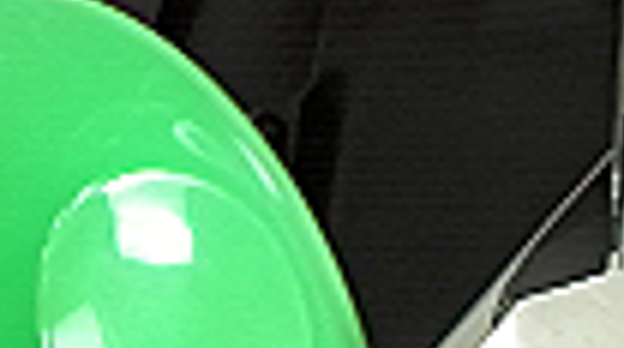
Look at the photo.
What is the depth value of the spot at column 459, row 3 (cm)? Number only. 44.5
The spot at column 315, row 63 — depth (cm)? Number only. 46.5
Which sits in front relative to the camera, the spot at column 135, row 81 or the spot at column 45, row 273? spot at column 135, row 81
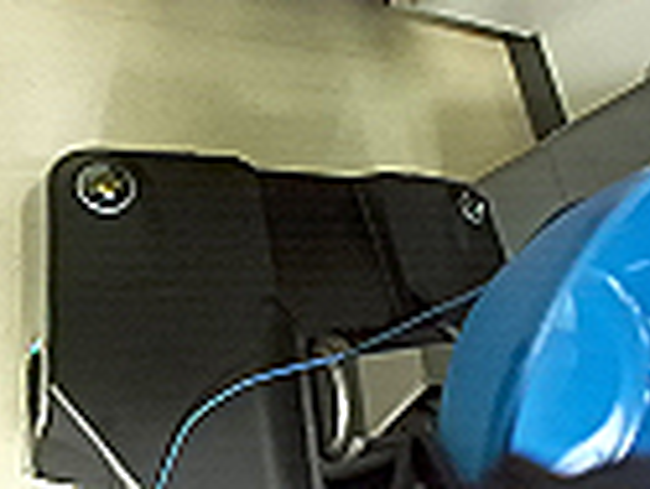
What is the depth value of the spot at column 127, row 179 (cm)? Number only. 51.1
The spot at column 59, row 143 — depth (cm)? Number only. 80.5
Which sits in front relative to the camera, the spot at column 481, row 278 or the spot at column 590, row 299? spot at column 590, row 299
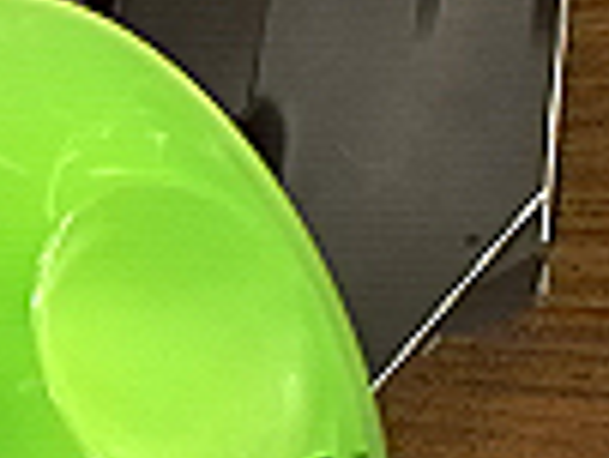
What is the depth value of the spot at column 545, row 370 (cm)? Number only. 66.5
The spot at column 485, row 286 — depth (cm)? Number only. 39.9
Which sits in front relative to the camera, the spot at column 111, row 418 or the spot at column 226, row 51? spot at column 111, row 418
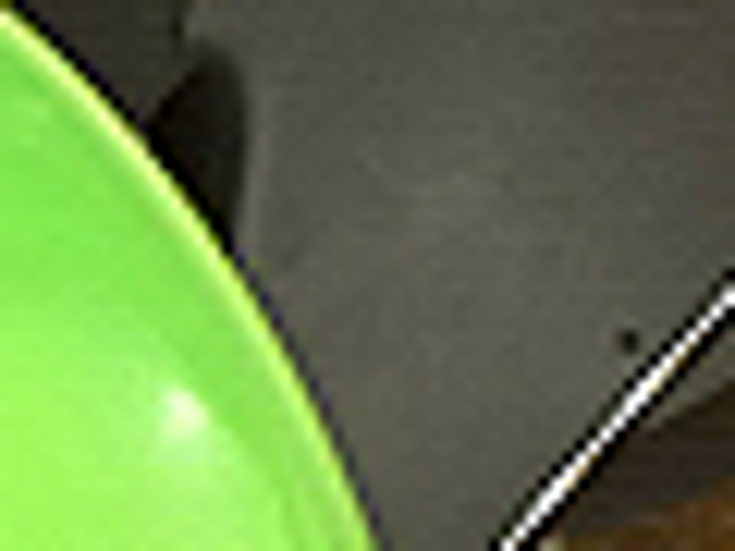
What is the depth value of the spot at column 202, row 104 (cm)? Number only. 44.2
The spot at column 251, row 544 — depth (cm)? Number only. 15.0
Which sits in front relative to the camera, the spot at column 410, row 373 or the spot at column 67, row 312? spot at column 67, row 312
